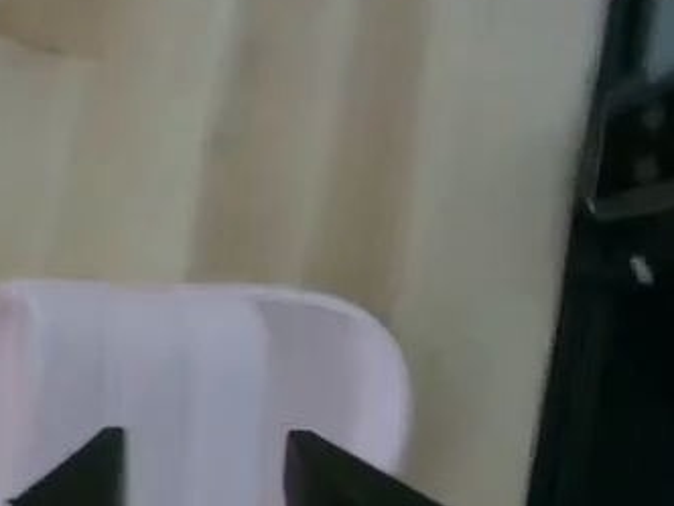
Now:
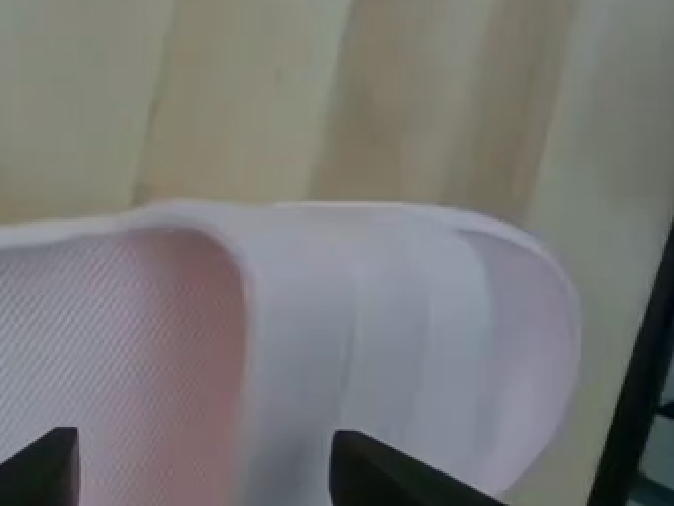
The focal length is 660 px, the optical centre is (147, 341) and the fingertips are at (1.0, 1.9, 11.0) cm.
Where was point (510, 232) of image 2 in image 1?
[323, 300]
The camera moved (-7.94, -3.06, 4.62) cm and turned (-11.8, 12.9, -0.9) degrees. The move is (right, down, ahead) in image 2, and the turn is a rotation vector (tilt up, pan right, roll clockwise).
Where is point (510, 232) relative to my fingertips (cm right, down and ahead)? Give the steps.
In image 1: (323, 300)
Lens distortion: small
Corrected for the turn = (323, 300) rotated by (11.8, -12.9, 0.9) degrees = (175, 165)
Parallax in x = 175 - 510 = -335 px
Pixels from centre = 175 - 147 = 28 px
Depth = (focal length * move right - pixels from centre * move ahead) / parallax = (660 * (-7.94) - 28 * 4.62) / (-335) = (-5240.4 - 129.36) / (-335) = -5369.76 / (-335) = 16.0 cm
Right of the camera = (x - centre x) * depth / focal length = (510 - 147) * 16.0 / 660 = 8.8 cm
Down from the camera = (y - centre y) * depth / focal length = (232 - 341) * 16.0 / 660 = -2.6 cm
Offset = (right, down, depth) - fingertips = (8.8, -2.6, 16.0) - (1.0, 1.9, 11.0) = (7.8, -4.5, 5.0) cm
Between the fingers? no
